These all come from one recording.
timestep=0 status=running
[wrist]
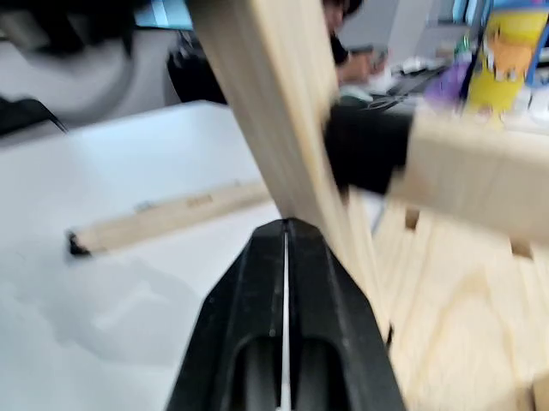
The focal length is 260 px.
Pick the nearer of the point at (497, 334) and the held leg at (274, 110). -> The held leg at (274, 110).
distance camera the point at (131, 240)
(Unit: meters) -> 0.274m.
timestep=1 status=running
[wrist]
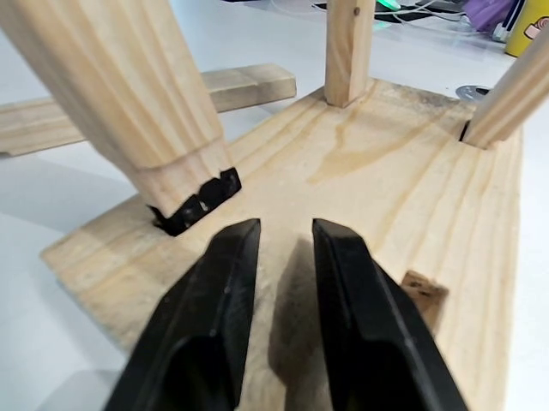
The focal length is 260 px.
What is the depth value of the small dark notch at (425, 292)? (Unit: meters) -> 0.098m.
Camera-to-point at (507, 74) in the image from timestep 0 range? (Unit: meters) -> 0.439m.
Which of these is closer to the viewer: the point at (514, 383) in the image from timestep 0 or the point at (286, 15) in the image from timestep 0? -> The point at (286, 15) in the image from timestep 0.
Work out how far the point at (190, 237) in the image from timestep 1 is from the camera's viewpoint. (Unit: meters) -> 0.107m.
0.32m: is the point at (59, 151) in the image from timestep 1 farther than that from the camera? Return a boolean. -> False
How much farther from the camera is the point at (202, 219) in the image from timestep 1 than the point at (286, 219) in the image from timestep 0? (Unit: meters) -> 0.023m.
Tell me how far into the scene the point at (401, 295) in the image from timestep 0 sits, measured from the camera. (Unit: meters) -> 0.192m.
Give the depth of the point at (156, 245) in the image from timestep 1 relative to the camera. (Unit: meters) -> 0.103m.
